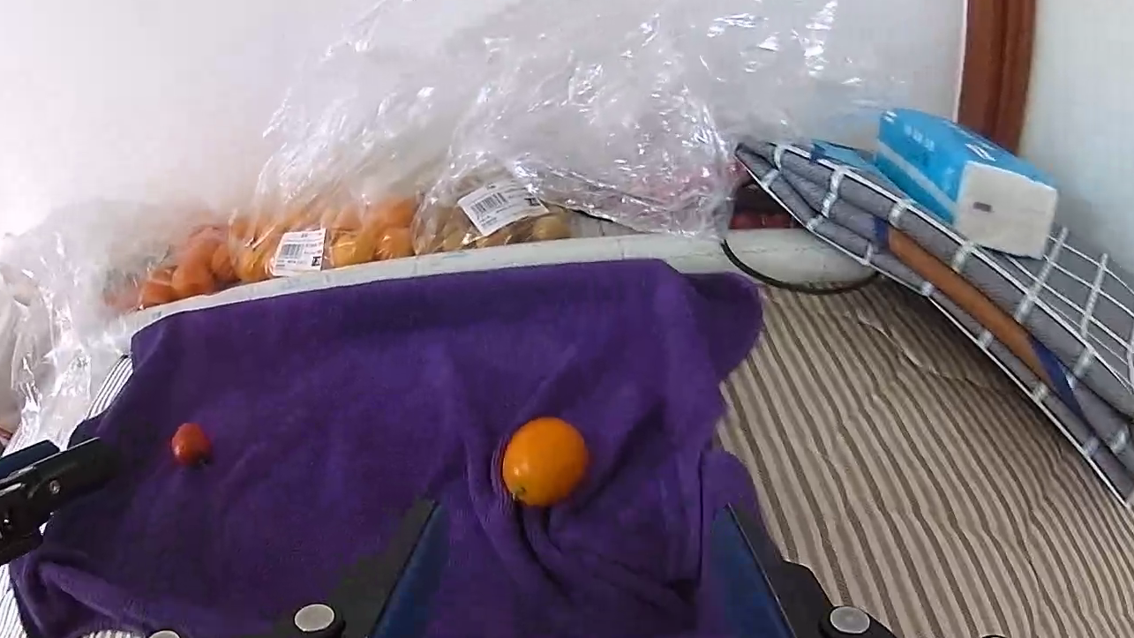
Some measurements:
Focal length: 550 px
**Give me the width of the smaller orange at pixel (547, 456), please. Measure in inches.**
1.4 inches

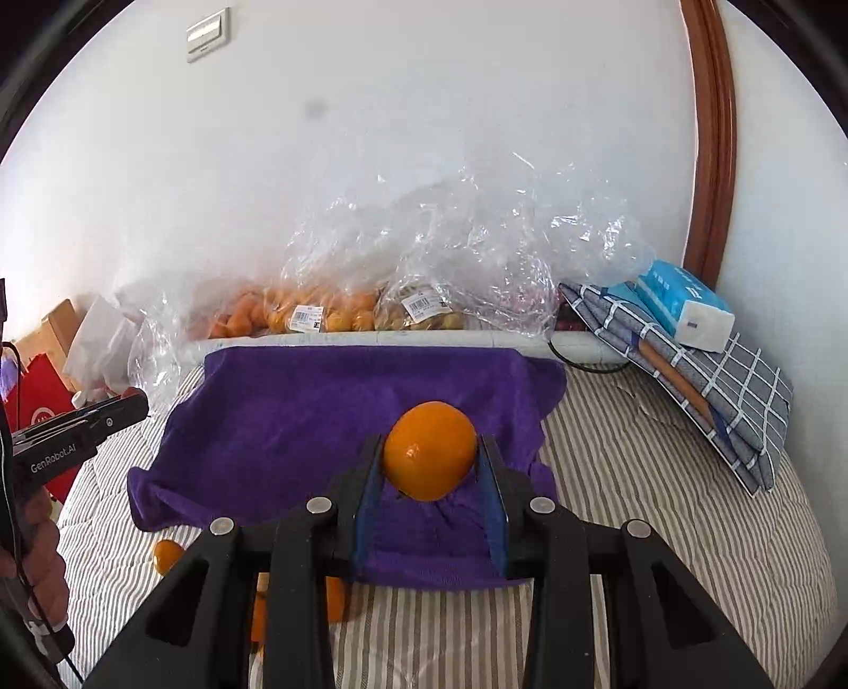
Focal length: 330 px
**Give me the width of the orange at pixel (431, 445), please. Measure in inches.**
1.2 inches

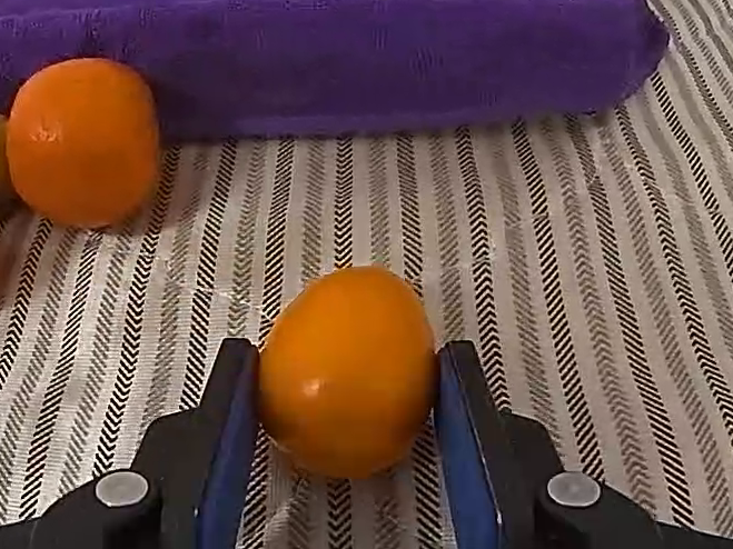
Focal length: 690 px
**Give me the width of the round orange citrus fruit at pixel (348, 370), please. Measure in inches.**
1.2 inches

